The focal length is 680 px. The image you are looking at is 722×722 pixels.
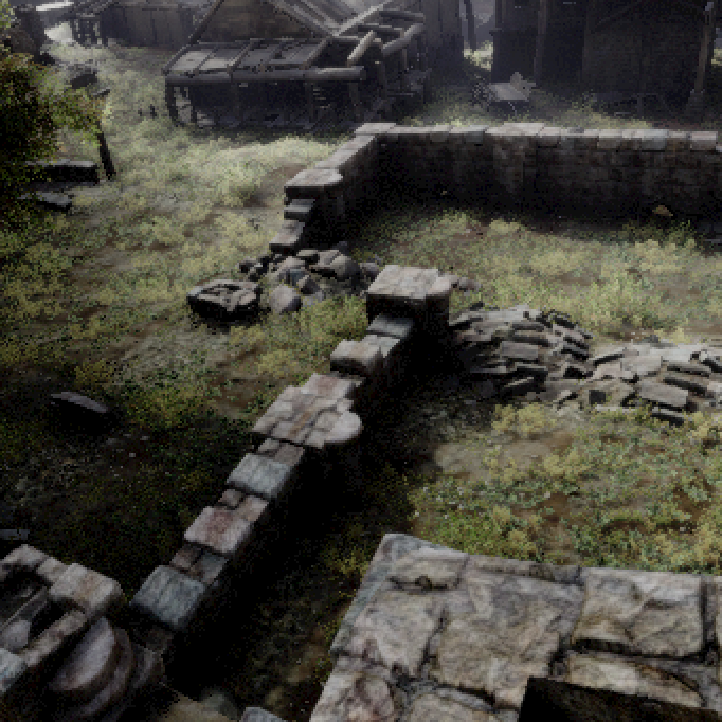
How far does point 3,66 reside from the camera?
12.5m

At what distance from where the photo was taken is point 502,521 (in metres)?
10.6

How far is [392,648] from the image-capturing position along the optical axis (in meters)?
2.92

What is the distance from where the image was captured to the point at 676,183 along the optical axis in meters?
20.6

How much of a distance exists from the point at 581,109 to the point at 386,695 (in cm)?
3374

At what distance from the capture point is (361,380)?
1229cm

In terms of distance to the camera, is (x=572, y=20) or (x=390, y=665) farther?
(x=572, y=20)

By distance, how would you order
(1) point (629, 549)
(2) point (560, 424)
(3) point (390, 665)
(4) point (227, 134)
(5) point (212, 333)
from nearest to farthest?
(3) point (390, 665) → (1) point (629, 549) → (2) point (560, 424) → (5) point (212, 333) → (4) point (227, 134)

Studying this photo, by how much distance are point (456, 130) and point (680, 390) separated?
12.9 metres

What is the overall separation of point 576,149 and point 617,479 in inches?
516

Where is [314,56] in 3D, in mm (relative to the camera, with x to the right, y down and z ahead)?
(-2208, -14042, 30308)

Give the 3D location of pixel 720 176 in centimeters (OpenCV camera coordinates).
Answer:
(1002, -525, 2009)

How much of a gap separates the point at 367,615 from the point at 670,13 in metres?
36.0

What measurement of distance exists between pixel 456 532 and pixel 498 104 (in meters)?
27.0

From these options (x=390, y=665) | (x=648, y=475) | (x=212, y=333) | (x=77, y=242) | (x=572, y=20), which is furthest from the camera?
(x=572, y=20)

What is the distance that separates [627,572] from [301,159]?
83.7 ft

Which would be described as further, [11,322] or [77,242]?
[77,242]

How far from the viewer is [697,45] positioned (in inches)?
1262

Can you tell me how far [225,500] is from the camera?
9.82m

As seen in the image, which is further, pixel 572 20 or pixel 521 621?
pixel 572 20

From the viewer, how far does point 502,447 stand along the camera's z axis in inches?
492

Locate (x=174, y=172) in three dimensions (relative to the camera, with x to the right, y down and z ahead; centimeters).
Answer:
(-720, -726, 2500)

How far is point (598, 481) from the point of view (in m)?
11.4
